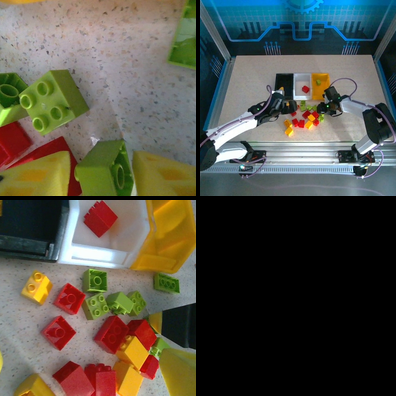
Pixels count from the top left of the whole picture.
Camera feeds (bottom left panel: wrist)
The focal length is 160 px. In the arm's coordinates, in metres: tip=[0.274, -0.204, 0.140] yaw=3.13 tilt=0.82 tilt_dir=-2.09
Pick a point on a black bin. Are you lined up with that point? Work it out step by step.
Black bin: at (8, 241)
Going straight down, the gripper lands at: (35, 343)
Gap right in the picture ≈ -0.045 m
Gap up in the picture ≈ 0.111 m
Picture right, in the arm's axes = (cos(yaw), sin(yaw)) = (cos(3.13), sin(3.13)) = (-1.000, 0.012)
Picture up, in the arm's axes = (-sin(yaw), cos(yaw)) = (-0.012, -1.000)
Move = gap right × picture right + gap up × picture up = -0.045 × (-1.000, 0.012) + 0.111 × (-0.012, -1.000) = (0.044, -0.112) m
Target = tip + move = (0.274, -0.204) + (0.044, -0.112) = (0.318, -0.316) m
Length of the move = √(0.044² + (-0.112)²) = 0.120 m
Lined up (within 0.02 m)? 0.120 ≥ 0.02, so no
